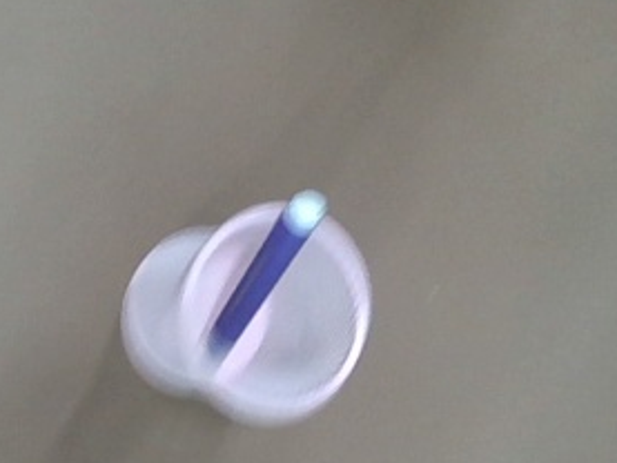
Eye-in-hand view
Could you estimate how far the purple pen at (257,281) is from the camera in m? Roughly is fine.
0.36
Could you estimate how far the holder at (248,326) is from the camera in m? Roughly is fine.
0.38
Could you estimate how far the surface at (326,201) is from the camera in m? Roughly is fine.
0.51
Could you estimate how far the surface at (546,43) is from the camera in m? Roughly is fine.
0.60
